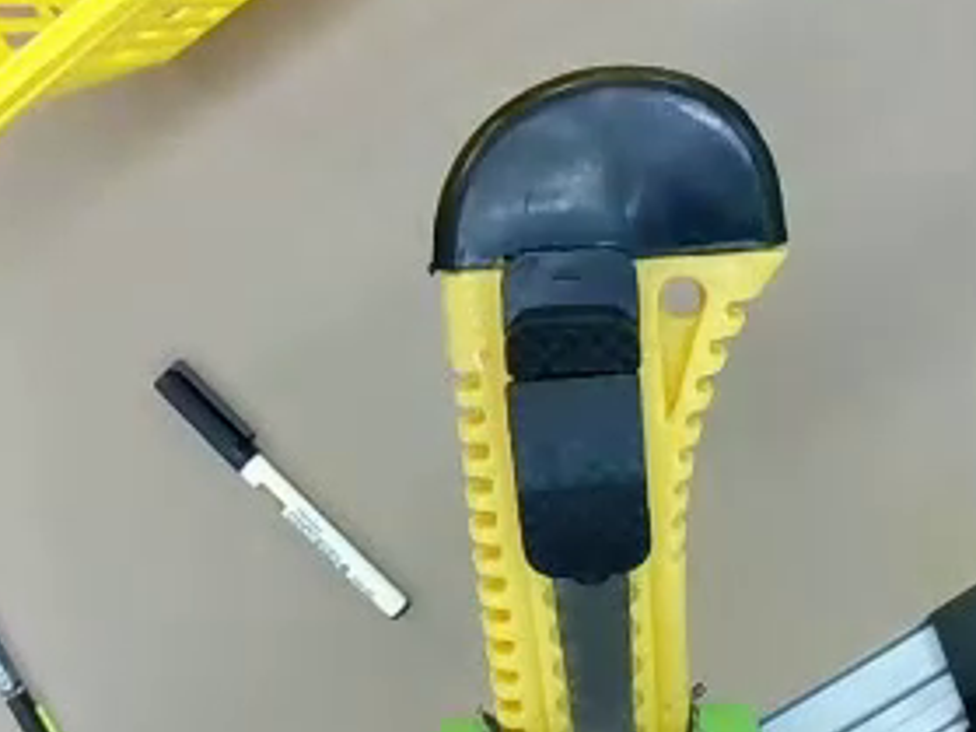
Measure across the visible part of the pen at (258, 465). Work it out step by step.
Physical span ≈ 13.7 cm
Opposite edges: (164, 371), (404, 611)
Span in pixels = √((404 − 164)² + (611 − 371)²) = 339 px
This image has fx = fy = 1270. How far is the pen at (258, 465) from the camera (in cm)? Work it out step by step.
Depth = focal length × physical span ÷ span in pixels = 1270 × 13.7 ÷ 339 = 51.3 cm
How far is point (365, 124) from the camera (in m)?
0.47
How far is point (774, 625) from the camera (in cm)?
50.0
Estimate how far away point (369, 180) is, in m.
0.48
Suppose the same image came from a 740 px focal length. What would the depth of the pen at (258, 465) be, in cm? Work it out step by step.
Depth = focal length × physical span ÷ span in pixels = 740 × 13.7 ÷ 339 = 29.9 cm
